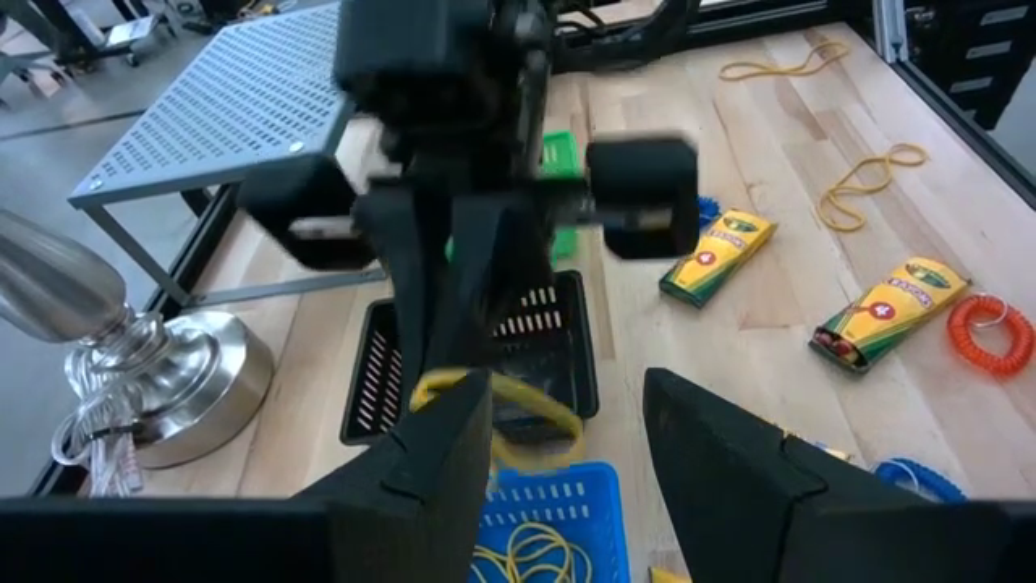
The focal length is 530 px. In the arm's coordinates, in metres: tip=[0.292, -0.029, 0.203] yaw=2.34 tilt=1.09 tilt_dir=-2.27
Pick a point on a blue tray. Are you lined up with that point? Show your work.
Blue tray: pixel (534, 543)
Spot straight below the gripper: below the picture
Gap right in the picture ≈ -0.045 m
Gap up in the picture ≈ 0.034 m
Picture right, in the arm's axes = (cos(yaw), sin(yaw)) = (cos(2.34), sin(2.34)) = (-0.696, 0.718)
Picture up, in the arm's axes = (-sin(yaw), cos(yaw)) = (-0.718, -0.696)
Move = gap right × picture right + gap up × picture up = -0.045 × (-0.696, 0.718) + 0.034 × (-0.718, -0.696) = (0.007, -0.056) m
Goal = tip + move = (0.292, -0.029) + (0.007, -0.056) = (0.299, -0.085) m
Length of the move = √(0.007² + (-0.056)²) = 0.056 m
Lined up (within 0.02 m)? 0.056 ≥ 0.02, so no
